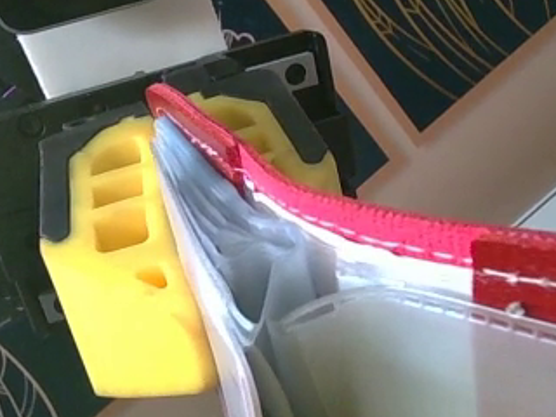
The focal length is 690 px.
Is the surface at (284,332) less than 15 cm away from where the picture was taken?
yes
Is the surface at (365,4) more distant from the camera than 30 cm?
yes
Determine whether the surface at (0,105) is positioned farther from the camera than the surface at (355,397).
yes
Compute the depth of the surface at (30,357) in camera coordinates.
The camera is separated from the surface at (30,357) by 71.5 cm.
